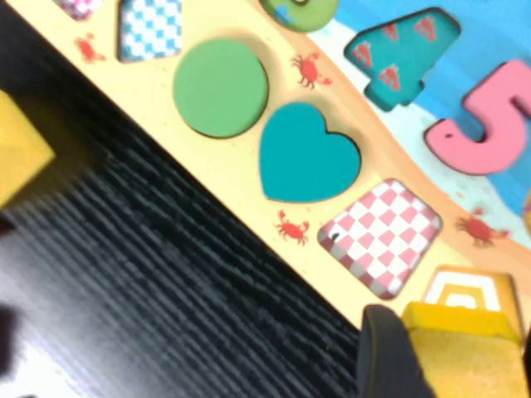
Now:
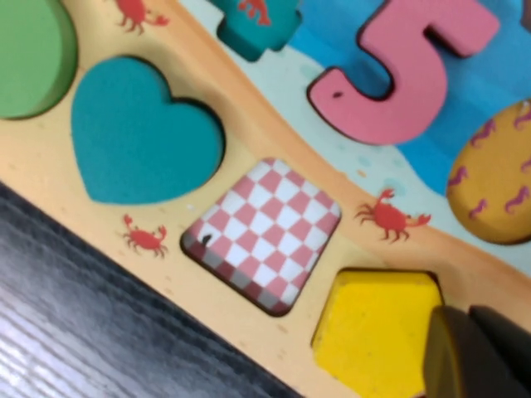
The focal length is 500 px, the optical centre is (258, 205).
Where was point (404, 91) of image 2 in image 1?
[495, 137]
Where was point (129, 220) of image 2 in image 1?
[283, 215]
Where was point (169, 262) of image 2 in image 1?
[308, 249]
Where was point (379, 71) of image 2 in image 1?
[475, 124]
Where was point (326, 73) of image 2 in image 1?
[439, 122]
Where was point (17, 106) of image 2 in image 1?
[224, 128]
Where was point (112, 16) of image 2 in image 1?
[294, 77]
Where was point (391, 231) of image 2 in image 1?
[479, 240]
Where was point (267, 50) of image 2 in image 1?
[398, 105]
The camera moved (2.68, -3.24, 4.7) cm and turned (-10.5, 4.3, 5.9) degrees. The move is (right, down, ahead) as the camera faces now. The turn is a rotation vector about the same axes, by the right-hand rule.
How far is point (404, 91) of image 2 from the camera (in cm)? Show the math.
Same point in image 1: (495, 137)
Lens distortion: small
Corrected for the turn = (495, 137) rotated by (10.5, -4.3, -5.9) degrees = (447, 21)
Parallax in y = 21 - 91 = -70 px
Pixels from centre = 21 - 205 = -184 px
Depth = (focal length * move down - pixels from centre * move ahead) / parallax = (500 * (-3.24) - (-184) * 4.7) / (-70) = (-1620 - (-864.8)) / (-70) = -755.2 / (-70) = 10.8 cm
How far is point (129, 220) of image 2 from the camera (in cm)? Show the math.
Same point in image 1: (283, 215)
Lens distortion: small
Corrected for the turn = (283, 215) rotated by (10.5, -4.3, -5.9) degrees = (242, 122)
Parallax in x = 242 - 129 = 113 px
Pixels from centre = 242 - 258 = -16 px
Depth = (focal length * move right - pixels from centre * move ahead) / parallax = (500 * 2.68 - (-16) * 4.7) / 113 = (1340 - (-75.2)) / 113 = 1415.2 / 113 = 12.5 cm
